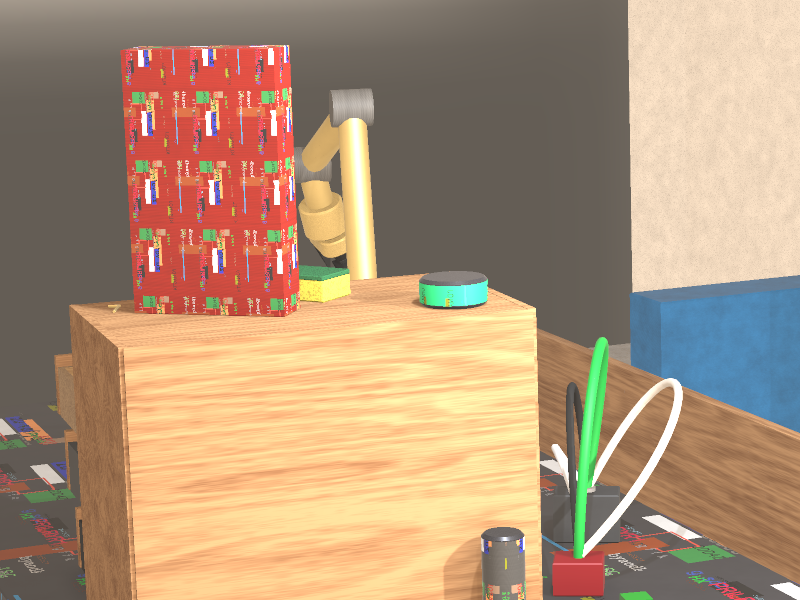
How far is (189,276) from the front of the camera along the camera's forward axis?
2872mm

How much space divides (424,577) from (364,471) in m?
0.159

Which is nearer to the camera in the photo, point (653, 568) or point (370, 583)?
point (370, 583)

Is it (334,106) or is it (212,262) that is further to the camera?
(334,106)

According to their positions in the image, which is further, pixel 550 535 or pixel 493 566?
pixel 550 535

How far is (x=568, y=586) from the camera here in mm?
3005

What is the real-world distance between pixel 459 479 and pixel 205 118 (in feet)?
1.764

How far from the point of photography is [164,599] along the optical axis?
9.021 ft

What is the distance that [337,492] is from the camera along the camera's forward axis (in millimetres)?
2798

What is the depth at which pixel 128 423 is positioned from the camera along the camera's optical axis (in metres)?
2.702

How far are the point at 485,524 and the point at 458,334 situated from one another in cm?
24.3

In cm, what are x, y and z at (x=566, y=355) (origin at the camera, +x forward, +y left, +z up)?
(386.3, -27.6, -9.2)

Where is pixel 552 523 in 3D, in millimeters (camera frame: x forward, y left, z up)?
(3350, -219, -321)

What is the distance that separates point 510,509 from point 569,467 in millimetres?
185

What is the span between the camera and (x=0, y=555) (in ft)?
10.769

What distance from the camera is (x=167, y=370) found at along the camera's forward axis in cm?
270.6

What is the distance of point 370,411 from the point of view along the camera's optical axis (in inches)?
110.02
